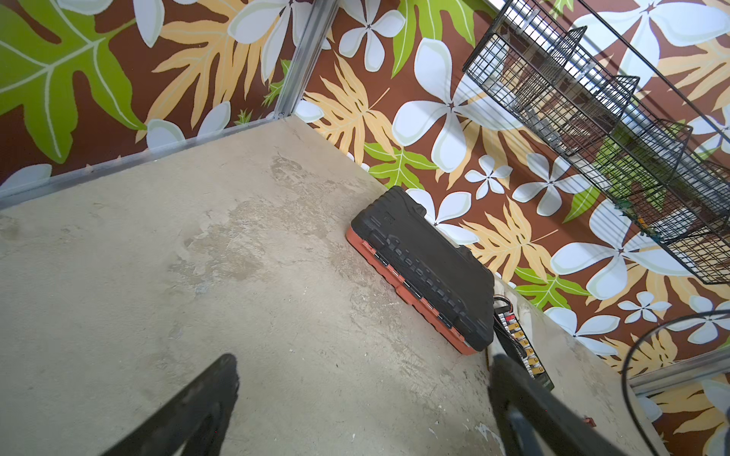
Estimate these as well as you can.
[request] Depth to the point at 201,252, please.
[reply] 27.7 centimetres
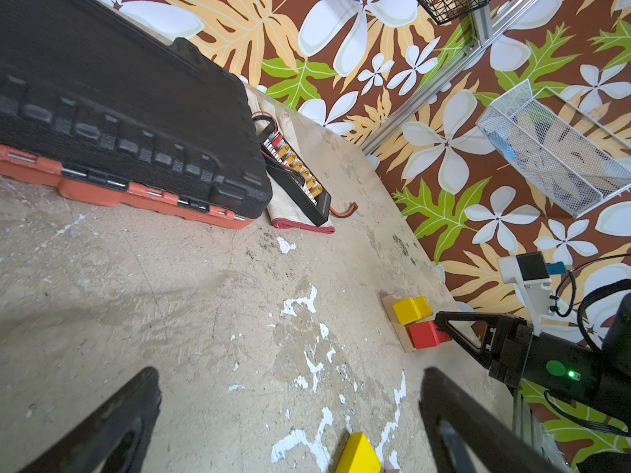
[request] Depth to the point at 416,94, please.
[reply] 81.3 centimetres
